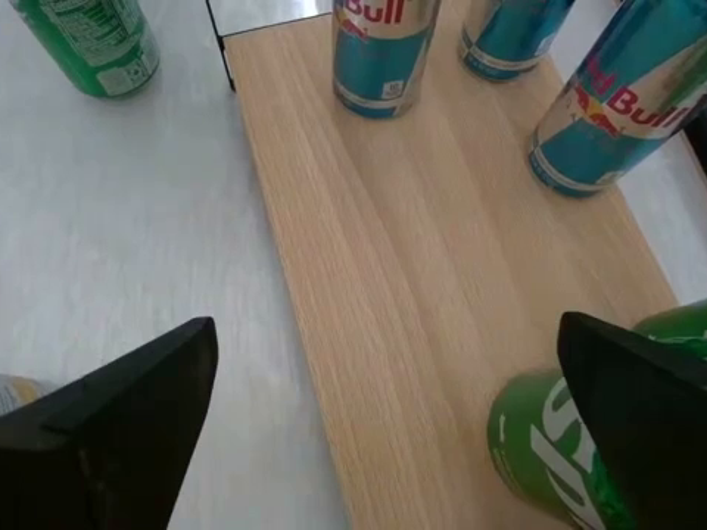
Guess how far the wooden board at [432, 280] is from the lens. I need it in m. The camera is 0.252 meters from the wooden board at [432, 280].
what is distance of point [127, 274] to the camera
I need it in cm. I'd estimate 29.4 centimeters.
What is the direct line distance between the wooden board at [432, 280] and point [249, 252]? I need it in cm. It comes to 11.9 centimeters.
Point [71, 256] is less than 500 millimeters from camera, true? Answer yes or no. Yes.
